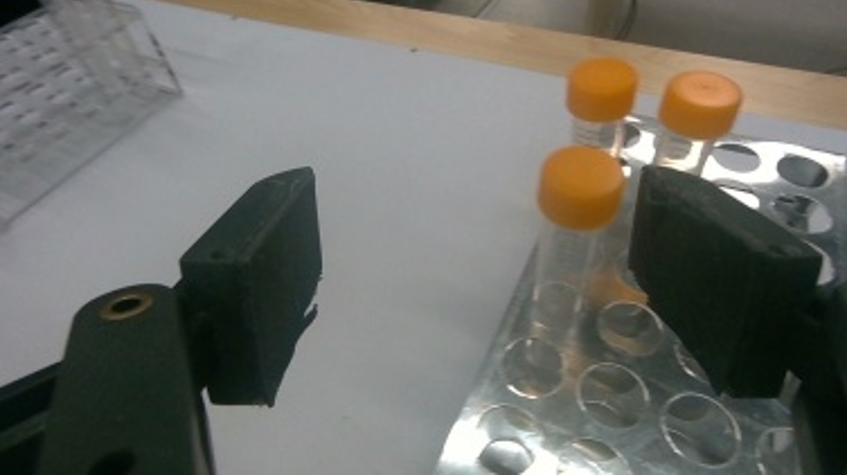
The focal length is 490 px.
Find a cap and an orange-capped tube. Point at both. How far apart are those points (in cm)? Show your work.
Cap: pixel (582, 176), depth ≈ 12.0 cm
Orange-capped tube: pixel (701, 100), depth ≈ 13.9 cm
Gap in the image plane ≈ 4.6 cm
Depth gap = 13.9 - 12.0 = 1.9 cm
Distance = sqrt(gap in the image plane^2 + depth gap^2) = sqrt(4.6^2 + 1.9^2) = 5.0 cm
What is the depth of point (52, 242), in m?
0.29
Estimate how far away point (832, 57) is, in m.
1.52
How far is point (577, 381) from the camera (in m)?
0.14
